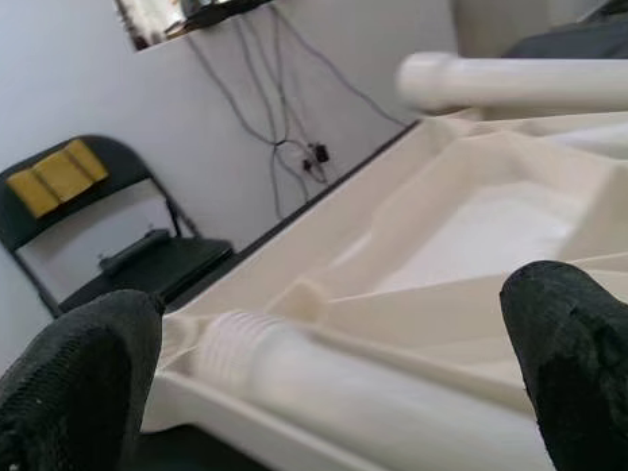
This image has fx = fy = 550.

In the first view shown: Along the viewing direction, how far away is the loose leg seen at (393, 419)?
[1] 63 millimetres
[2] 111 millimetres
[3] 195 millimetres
3
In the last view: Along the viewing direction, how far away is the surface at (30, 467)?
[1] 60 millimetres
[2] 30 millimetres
1
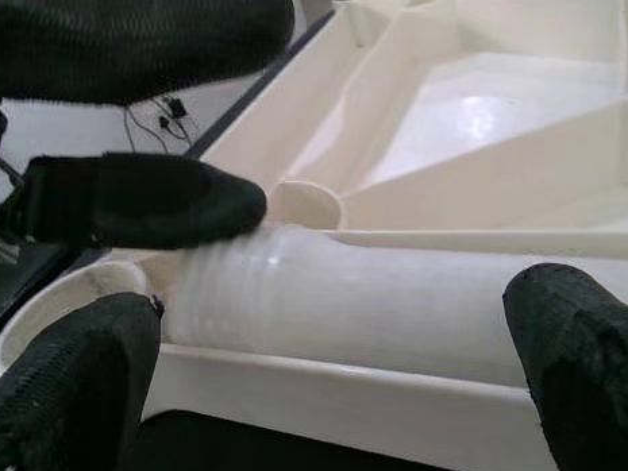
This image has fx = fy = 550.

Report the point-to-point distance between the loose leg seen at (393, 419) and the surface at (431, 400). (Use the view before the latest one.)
15 millimetres
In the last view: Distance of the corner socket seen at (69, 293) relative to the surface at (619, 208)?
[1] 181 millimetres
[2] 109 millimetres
1
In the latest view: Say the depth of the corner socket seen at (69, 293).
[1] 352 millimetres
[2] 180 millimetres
2
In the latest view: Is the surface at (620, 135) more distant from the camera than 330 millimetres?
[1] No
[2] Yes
1
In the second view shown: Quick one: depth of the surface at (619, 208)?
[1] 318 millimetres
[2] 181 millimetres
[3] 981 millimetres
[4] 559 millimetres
2
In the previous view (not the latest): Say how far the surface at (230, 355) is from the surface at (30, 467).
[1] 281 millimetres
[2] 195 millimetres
2
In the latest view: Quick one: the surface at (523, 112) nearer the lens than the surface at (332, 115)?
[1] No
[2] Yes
2
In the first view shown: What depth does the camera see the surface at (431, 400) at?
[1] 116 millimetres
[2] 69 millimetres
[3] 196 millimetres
3
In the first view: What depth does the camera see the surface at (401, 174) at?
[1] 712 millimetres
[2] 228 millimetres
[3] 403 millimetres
3
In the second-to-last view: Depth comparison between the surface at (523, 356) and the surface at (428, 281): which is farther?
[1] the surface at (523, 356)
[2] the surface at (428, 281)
2
